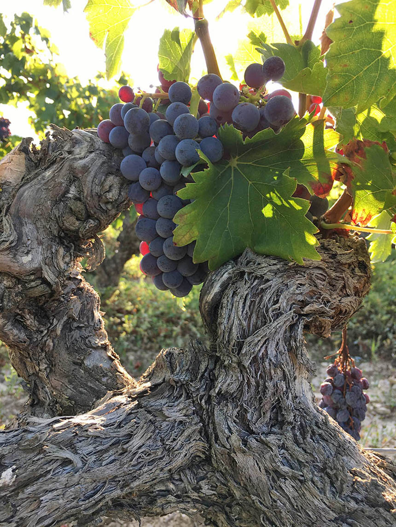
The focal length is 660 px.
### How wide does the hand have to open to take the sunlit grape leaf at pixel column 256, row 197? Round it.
In reality, the sunlit grape leaf at pixel column 256, row 197 is 0.10 m wide.

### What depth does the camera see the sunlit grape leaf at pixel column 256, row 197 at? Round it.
The distance from the camera to the sunlit grape leaf at pixel column 256, row 197 is 0.39 m.

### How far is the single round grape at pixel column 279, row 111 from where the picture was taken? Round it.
The estimated depth of the single round grape at pixel column 279, row 111 from the camera is 0.38 m.

